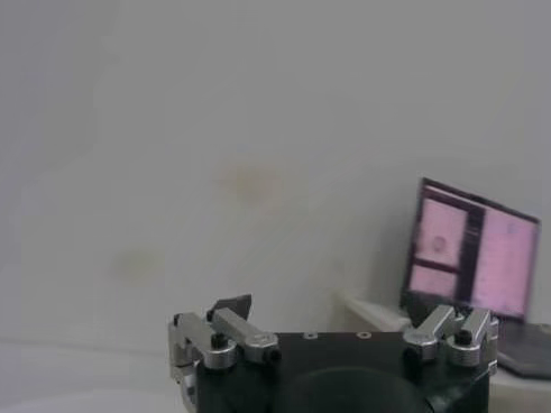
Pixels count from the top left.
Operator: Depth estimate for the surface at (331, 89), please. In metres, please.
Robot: ~0.705 m
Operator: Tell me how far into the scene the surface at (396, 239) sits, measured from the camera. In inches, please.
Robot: ~29.8 in
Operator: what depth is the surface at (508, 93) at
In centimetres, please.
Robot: ~81.7 cm
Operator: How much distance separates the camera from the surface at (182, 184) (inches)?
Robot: ~25.2 in
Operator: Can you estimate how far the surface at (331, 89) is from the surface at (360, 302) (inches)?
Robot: ~16.2 in
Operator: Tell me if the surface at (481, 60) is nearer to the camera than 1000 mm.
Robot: yes
